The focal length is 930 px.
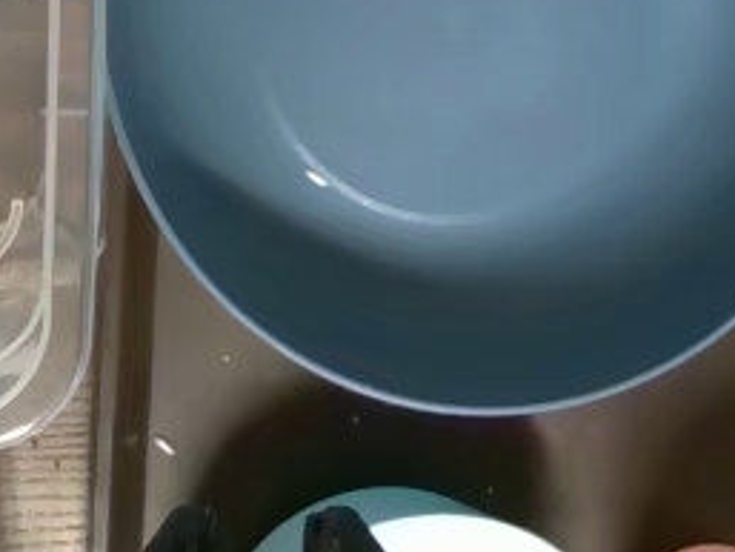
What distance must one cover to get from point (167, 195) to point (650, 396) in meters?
0.175

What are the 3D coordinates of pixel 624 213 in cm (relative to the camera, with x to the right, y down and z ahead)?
(7.5, -1.9, 28.6)

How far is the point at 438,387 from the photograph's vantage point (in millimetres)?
241

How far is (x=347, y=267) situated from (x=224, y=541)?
0.090 m

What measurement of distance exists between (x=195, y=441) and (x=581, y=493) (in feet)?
0.410

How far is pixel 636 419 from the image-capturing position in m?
0.309

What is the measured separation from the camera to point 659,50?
0.285 meters

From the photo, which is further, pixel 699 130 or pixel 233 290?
pixel 699 130

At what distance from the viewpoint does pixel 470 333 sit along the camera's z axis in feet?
0.860

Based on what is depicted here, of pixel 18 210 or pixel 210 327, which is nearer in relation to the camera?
pixel 18 210

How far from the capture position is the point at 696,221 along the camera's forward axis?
273mm

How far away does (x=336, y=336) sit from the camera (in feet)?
0.784

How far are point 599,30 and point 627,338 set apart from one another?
0.092 metres

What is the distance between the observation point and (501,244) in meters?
0.282

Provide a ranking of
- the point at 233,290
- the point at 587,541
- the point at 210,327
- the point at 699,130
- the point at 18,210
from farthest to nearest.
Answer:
the point at 587,541 → the point at 699,130 → the point at 210,327 → the point at 18,210 → the point at 233,290

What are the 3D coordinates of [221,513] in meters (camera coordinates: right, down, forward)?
(-0.044, 0.070, 0.275)

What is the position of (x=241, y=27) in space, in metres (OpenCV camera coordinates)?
(-0.035, -0.068, 0.250)

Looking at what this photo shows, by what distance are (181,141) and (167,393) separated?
0.075 meters

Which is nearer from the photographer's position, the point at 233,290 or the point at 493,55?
the point at 233,290

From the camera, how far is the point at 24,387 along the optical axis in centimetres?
15.0

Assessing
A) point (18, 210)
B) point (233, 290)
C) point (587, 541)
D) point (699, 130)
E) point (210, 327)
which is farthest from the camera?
point (587, 541)

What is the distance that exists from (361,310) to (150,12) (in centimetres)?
9.7

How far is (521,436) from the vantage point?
0.299m
